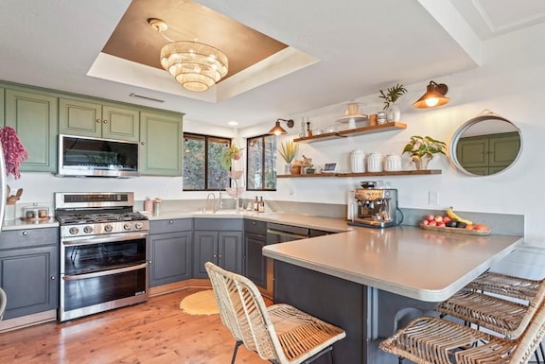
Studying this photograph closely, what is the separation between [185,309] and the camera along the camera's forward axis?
10.1ft

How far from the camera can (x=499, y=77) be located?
227 cm

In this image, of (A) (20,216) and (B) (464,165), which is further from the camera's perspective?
(A) (20,216)

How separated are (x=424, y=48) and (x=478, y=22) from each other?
429 mm

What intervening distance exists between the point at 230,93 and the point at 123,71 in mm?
1028

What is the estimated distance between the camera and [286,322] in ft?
4.86

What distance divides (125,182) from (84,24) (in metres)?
2.29

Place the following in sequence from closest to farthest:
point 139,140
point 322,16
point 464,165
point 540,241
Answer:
point 322,16, point 540,241, point 464,165, point 139,140

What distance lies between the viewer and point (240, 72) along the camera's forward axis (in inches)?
123

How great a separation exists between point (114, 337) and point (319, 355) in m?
2.04

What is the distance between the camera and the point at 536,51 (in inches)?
82.7

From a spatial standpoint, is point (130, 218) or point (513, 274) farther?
point (130, 218)

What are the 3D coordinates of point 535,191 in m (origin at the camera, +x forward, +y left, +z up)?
(2.11, -1.89, -0.07)

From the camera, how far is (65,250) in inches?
113

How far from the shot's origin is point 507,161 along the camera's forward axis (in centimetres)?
223

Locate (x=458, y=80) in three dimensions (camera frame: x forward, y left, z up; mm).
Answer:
(2494, -1557, 845)

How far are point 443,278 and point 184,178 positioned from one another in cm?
388

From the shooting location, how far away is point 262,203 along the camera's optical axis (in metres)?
4.32

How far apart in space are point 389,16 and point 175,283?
341cm

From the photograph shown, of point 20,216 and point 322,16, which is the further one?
point 20,216

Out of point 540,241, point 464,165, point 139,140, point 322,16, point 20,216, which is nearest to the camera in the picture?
point 322,16

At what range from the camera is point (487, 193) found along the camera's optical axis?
2.34 m

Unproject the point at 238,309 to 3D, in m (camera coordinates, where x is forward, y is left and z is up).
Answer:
(1.30, 0.14, -0.55)
